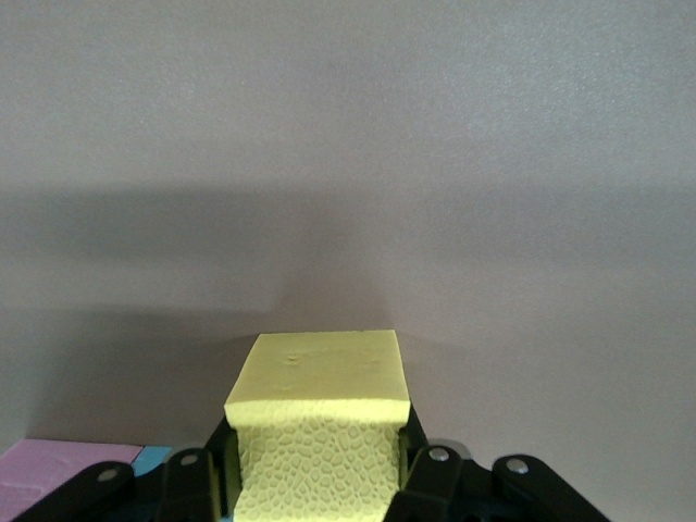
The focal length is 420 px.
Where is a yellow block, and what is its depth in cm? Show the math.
Position in the image: (318, 405)
Edges: (232, 426), (401, 426)
Size in the image = 401 − 232 = 169 px
True size ≈ 5.3 cm
Distance from the camera = focal length × true size / size in the image = 420 × 5.3 / 169 = 13.2 cm
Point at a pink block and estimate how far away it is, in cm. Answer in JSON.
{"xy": [35, 467], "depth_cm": 19.3}
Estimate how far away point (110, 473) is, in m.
0.10
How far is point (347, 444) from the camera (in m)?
0.13
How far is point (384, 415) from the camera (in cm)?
12.6
